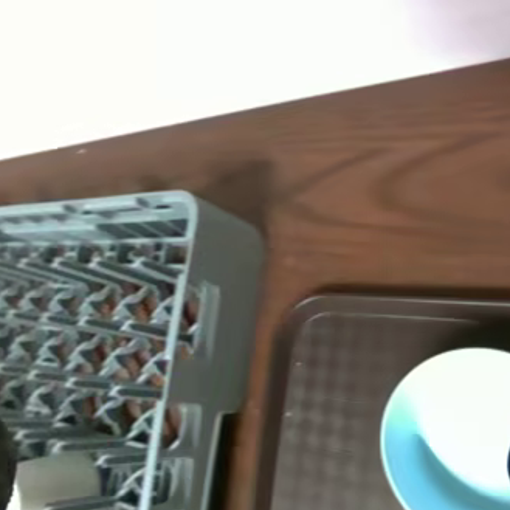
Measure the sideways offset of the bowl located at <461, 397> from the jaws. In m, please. 0.142 right
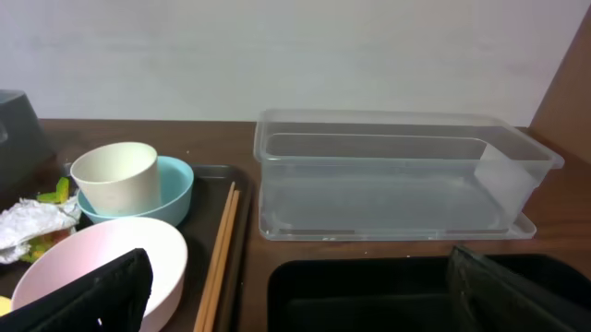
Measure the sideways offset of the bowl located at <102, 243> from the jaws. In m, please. 0.169 left
